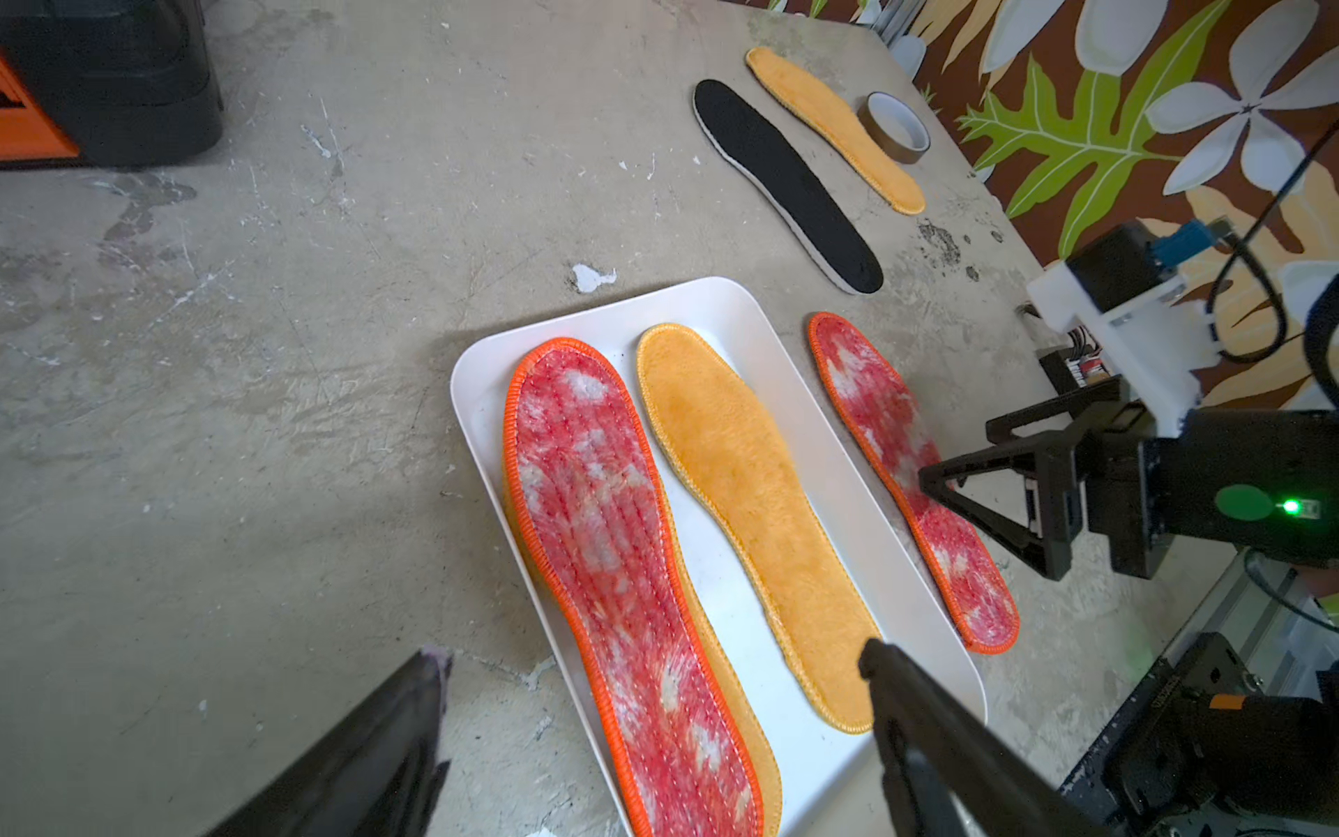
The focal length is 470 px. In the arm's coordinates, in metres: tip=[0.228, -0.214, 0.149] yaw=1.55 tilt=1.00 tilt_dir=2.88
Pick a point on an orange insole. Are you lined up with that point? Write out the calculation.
Orange insole: at (747, 492)
Spot straight below the gripper: (557, 675)
Offset right in the picture: about 0.096 m
Offset up in the picture: about 0.086 m
Picture right, in the arm's axes = (cos(yaw), sin(yaw)) = (cos(1.55), sin(1.55)) = (0.021, 1.000)
Picture up, in the arm's axes = (-sin(yaw), cos(yaw)) = (-1.000, 0.021)
Move = offset right * picture right + offset up * picture up = 0.096 * (0.021, 1.000) + 0.086 * (-1.000, 0.021) = (-0.084, 0.098) m
New position = tip + move = (0.228, -0.214) + (-0.084, 0.098) = (0.144, -0.116) m
Distance to move = sqrt((-0.084)^2 + 0.098^2) = 0.129 m
Lined up (within 0.02 m)? 0.129 >= 0.02, so no
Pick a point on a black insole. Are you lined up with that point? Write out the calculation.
Black insole: at (783, 182)
Spot straight below the gripper: (557, 675)
Offset right in the picture: about 0.158 m
Offset up in the picture: about 0.359 m
Picture right, in the arm's axes = (cos(yaw), sin(yaw)) = (cos(1.55), sin(1.55)) = (0.021, 1.000)
Picture up, in the arm's axes = (-sin(yaw), cos(yaw)) = (-1.000, 0.021)
Move = offset right * picture right + offset up * picture up = 0.158 * (0.021, 1.000) + 0.359 * (-1.000, 0.021) = (-0.356, 0.166) m
New position = tip + move = (0.228, -0.214) + (-0.356, 0.166) = (-0.128, -0.048) m
Distance to move = sqrt((-0.356)^2 + 0.166^2) = 0.393 m
Lined up (within 0.02 m)? 0.393 >= 0.02, so no
